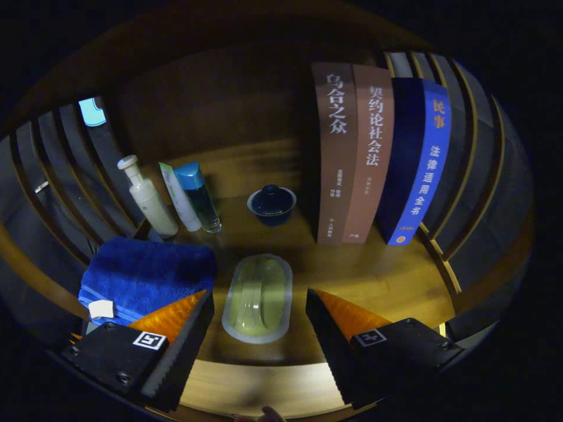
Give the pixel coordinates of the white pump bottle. (148, 197)
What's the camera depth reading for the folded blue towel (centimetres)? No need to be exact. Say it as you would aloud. Seventeen centimetres.
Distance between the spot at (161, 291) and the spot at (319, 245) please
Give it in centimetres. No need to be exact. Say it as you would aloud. Twenty-two centimetres.
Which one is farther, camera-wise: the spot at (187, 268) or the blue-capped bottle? The blue-capped bottle.
